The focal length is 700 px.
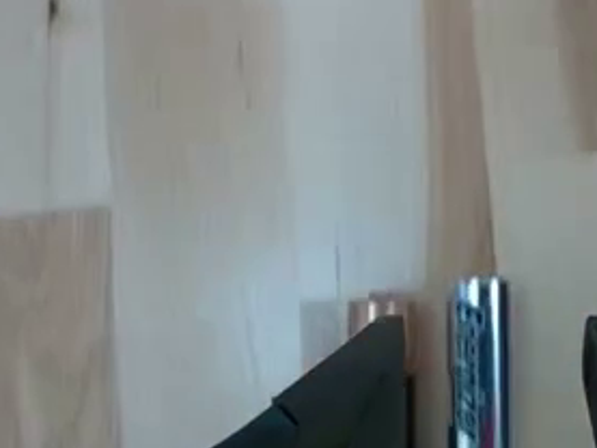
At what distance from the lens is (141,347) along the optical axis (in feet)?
0.524

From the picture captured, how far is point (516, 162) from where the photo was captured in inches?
5.44

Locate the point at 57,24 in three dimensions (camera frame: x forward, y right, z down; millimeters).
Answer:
(172, -54, -45)

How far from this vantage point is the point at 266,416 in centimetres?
7.4

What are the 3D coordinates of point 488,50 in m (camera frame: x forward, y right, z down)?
(0.141, 0.039, -0.036)

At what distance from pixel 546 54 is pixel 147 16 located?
0.089 metres

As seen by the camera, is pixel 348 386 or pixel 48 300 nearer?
pixel 348 386

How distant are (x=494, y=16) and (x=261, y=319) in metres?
0.081

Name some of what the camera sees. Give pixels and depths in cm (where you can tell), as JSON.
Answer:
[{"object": "silver battery", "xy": [473, 406], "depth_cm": 12.7}, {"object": "copper-topped battery", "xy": [404, 326]}]

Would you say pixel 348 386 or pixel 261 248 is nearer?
pixel 348 386

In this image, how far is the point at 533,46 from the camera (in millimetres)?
139

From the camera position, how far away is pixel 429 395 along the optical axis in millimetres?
139

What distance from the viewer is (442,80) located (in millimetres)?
144

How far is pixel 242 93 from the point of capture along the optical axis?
0.157 meters

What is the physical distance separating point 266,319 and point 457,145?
0.179ft

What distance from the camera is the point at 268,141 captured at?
0.507ft

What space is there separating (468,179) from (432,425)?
0.051 m

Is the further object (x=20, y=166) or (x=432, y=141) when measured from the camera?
(x=20, y=166)
